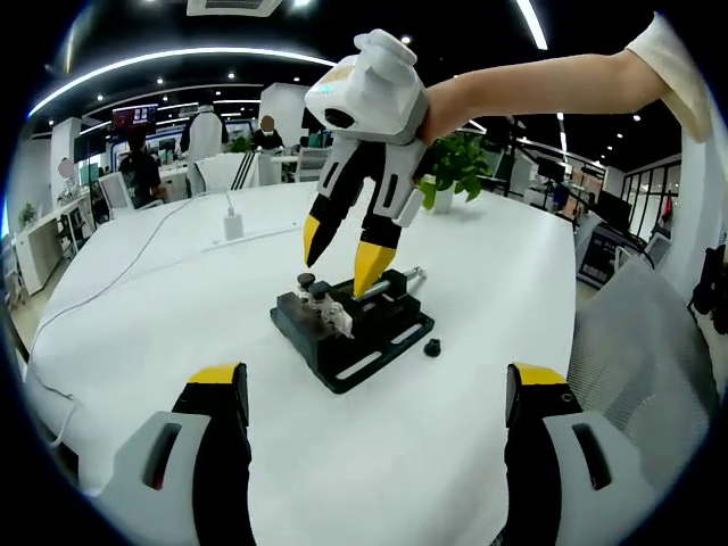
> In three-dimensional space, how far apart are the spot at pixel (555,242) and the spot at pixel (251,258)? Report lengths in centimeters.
95.7 centimetres.
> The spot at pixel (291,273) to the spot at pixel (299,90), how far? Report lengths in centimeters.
535.3 centimetres.
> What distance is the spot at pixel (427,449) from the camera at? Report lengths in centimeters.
14.1 centimetres.
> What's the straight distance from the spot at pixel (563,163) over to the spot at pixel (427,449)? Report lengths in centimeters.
611.5 centimetres.
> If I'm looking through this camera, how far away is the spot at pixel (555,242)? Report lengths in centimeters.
71.0 centimetres.
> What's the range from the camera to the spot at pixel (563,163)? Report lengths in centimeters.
379.7 centimetres.
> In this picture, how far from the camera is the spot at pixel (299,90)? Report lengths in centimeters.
395.7 centimetres.
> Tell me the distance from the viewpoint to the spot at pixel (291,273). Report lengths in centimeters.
35.5 centimetres.
